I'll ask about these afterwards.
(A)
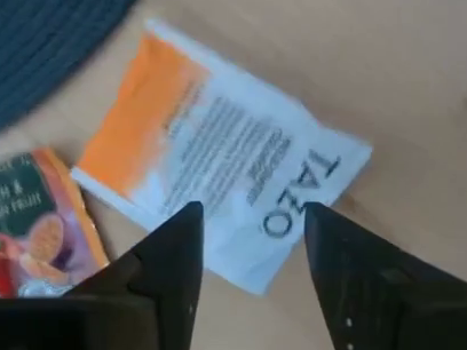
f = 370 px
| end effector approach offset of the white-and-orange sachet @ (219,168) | 0.7 inches. |
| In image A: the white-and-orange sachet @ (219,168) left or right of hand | Left. |
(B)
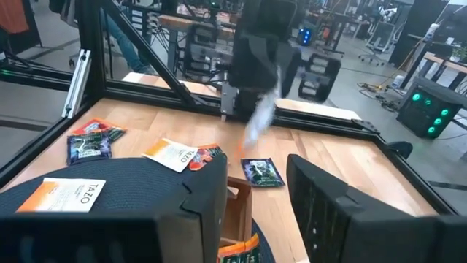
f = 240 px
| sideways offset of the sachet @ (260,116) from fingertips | Right by 0.5 inches. |
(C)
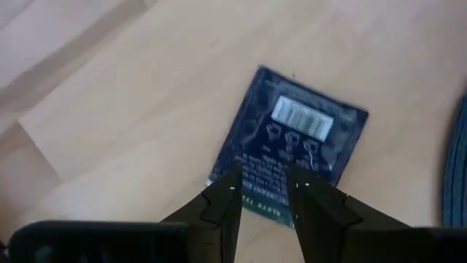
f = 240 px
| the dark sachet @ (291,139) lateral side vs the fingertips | Right. |
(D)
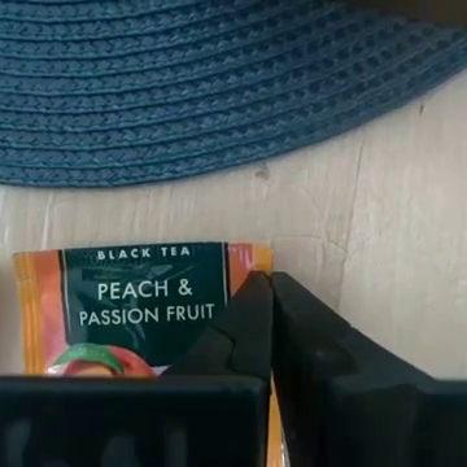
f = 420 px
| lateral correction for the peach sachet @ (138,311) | Left by 1.3 inches. |
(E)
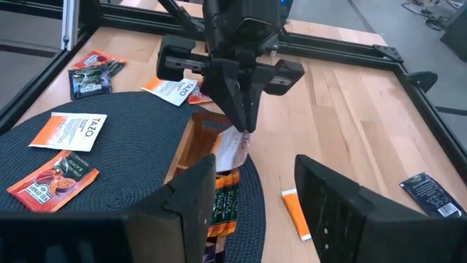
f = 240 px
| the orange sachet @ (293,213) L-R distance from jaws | Right by 2.7 inches. |
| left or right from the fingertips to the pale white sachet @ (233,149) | Left. |
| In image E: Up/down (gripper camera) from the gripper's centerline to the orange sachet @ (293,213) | Down. |
